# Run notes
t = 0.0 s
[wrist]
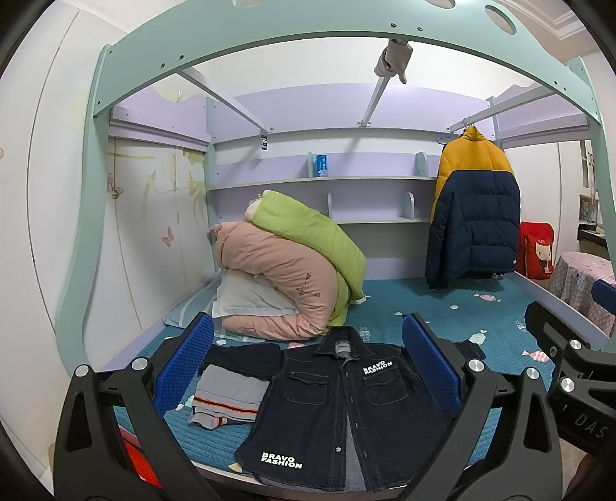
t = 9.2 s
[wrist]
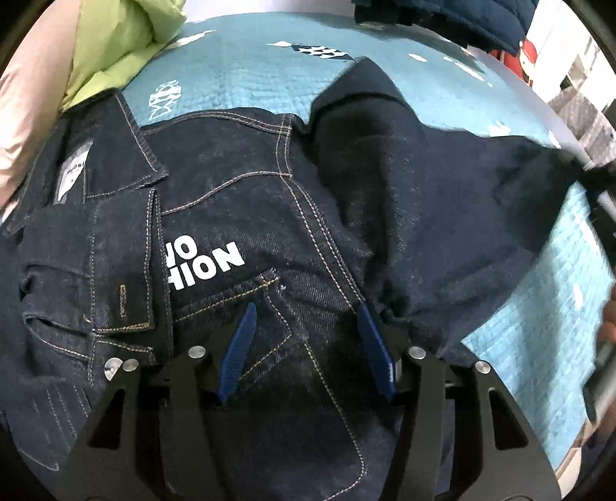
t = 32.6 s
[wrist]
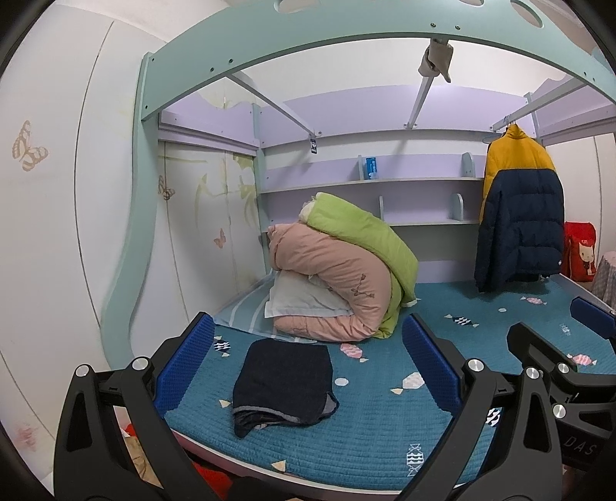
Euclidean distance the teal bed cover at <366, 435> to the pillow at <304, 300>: 56.8 centimeters
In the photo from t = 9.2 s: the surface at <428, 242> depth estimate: 13.2 centimeters
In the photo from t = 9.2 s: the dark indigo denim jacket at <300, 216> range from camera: 13.6 centimeters
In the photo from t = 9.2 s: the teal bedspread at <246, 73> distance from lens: 23.3 centimeters
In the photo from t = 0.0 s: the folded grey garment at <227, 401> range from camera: 52.1 centimeters
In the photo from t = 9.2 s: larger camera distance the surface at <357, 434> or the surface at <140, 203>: the surface at <140, 203>
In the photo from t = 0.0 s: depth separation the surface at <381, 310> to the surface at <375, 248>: 31.5 centimeters
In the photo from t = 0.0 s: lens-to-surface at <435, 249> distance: 103.1 centimeters
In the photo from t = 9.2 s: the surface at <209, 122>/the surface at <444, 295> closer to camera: the surface at <444, 295>
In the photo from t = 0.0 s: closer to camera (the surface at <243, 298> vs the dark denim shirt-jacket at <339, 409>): the dark denim shirt-jacket at <339, 409>
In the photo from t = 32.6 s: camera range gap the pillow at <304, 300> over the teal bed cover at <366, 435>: 48.2 centimeters
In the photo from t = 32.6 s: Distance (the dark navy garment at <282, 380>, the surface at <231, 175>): 105.2 centimeters
